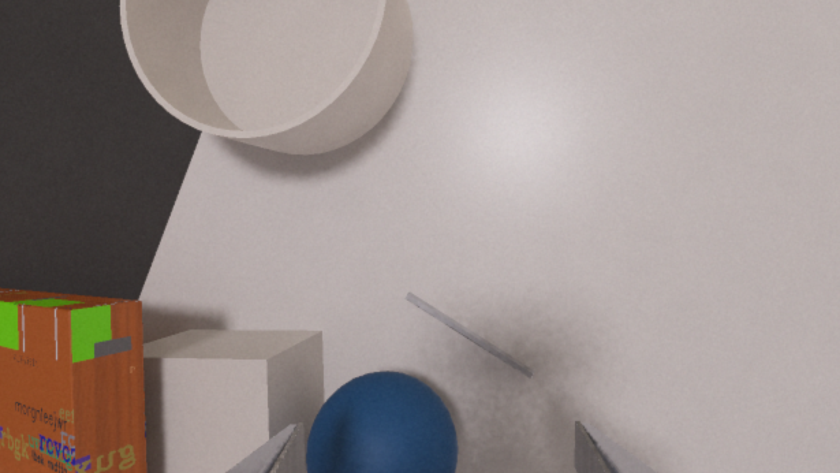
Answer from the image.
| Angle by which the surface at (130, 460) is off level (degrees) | 69 |
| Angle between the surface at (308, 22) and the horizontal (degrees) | 0 |
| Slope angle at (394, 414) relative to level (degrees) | 51 |
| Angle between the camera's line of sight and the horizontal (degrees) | 78 |
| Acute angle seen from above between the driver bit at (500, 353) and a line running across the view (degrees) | 31 |
